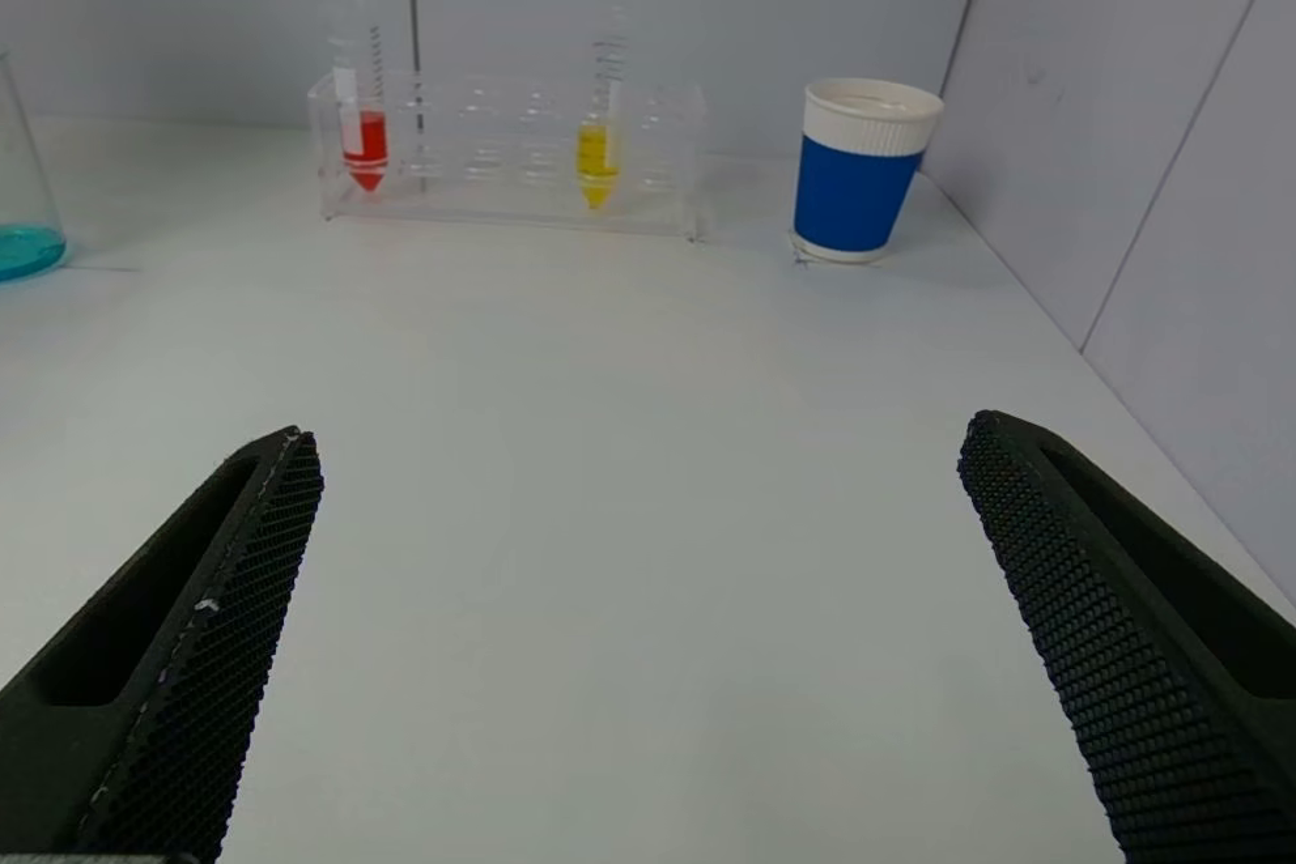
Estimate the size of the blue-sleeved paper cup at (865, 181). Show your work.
True size ≈ 11.0 cm
Endpoints: (858, 261), (876, 79)
Size in the image = √((876 − 858)² + (261 − 79)²) = 183 px
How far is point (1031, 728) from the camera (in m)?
0.25
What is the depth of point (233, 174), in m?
0.58
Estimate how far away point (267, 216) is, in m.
0.53
